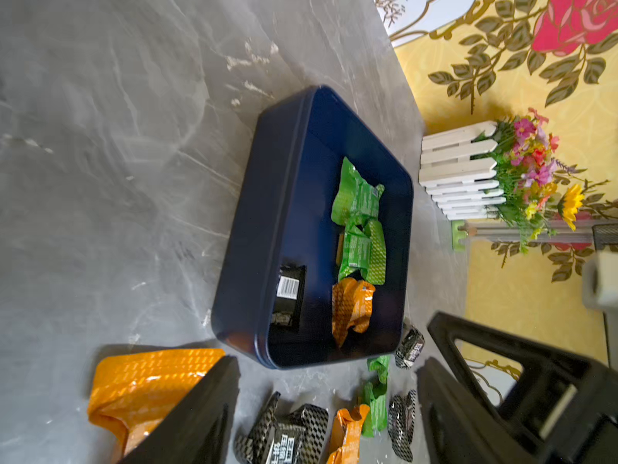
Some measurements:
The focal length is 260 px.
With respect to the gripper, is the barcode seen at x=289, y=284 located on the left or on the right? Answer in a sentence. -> With respect to the fingers, the barcode seen at x=289, y=284 is located on the left.
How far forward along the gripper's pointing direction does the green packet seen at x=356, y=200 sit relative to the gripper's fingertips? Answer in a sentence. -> The approach depth from the fingertips to the green packet seen at x=356, y=200 is about 21.4 cm.
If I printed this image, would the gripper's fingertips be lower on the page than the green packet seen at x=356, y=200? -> Yes.
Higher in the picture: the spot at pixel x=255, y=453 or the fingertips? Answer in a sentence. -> In the picture, the fingertips appear higher than the spot at pixel x=255, y=453.
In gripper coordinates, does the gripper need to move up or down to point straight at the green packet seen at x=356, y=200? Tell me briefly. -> You'd move down.
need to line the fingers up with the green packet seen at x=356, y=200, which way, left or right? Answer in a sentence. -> In the photo, the green packet seen at x=356, y=200 is found to the right of the gripper.
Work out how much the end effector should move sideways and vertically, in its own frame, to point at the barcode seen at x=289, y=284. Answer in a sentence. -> Move the gripper 2.8 cm to the left and 4.8 cm down.
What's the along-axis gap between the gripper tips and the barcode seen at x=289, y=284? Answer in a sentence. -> Along the tool axis, the barcode seen at x=289, y=284 sits beyond the tool tip by 10.7 cm.
